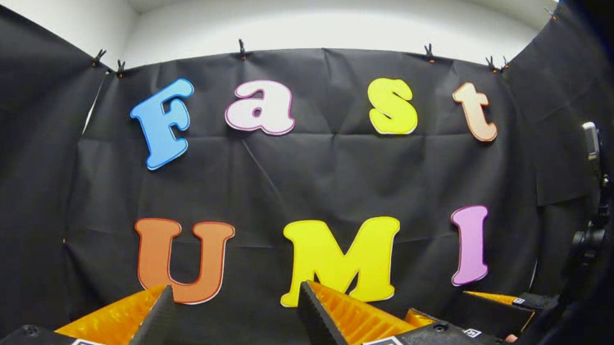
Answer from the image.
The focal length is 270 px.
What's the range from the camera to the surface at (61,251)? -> approximately 49 cm
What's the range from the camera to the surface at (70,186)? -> approximately 54 cm
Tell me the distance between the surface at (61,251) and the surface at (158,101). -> approximately 63 cm
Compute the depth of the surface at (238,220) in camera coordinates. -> approximately 62 cm
